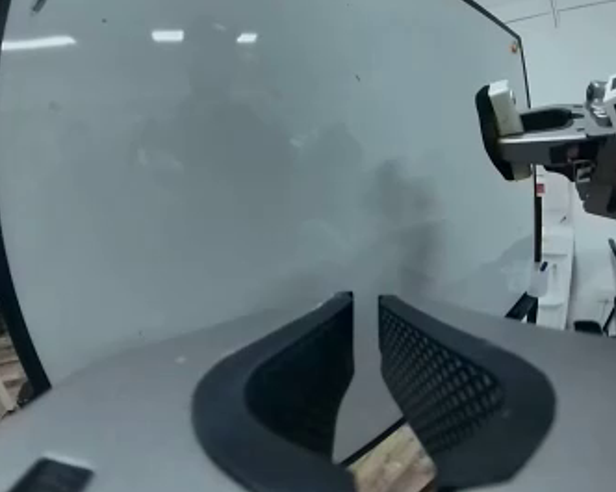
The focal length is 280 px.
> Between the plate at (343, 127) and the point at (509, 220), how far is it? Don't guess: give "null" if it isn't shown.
null
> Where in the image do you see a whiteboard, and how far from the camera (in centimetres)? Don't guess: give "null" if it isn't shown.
(221, 147), 27.3 cm
